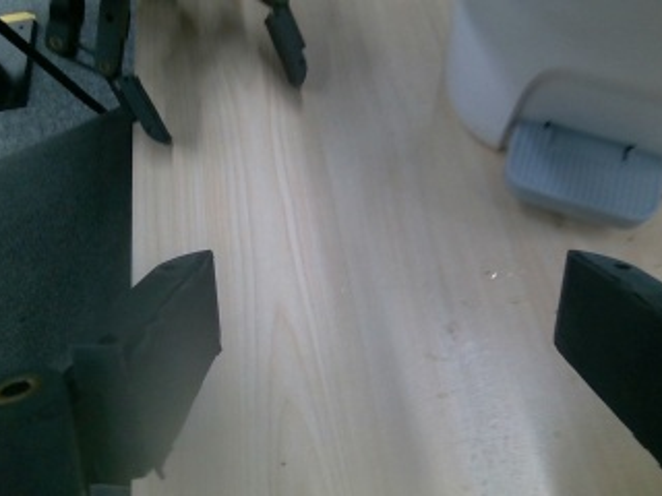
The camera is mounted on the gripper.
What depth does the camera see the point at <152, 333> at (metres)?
about 0.070 m
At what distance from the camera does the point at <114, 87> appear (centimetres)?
about 23.4 cm
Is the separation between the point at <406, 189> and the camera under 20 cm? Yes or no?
no
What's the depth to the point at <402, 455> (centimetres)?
about 18.9 cm
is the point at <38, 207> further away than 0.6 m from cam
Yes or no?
no
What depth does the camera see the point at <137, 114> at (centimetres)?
about 23.9 cm
